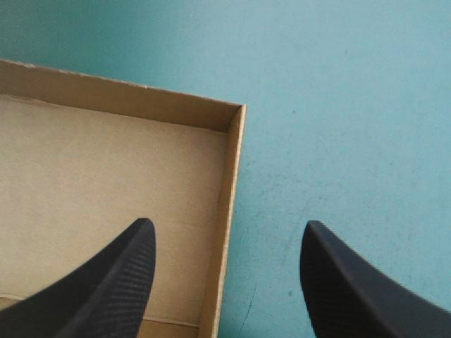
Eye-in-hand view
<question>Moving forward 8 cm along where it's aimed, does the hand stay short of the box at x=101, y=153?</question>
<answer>Yes</answer>
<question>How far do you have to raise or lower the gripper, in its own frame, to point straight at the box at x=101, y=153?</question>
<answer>4.2 cm down</answer>
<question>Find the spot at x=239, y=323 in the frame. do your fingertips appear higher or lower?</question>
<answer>Higher</answer>
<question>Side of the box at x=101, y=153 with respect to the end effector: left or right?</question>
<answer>Left</answer>
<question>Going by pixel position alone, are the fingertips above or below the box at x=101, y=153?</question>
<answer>Below</answer>
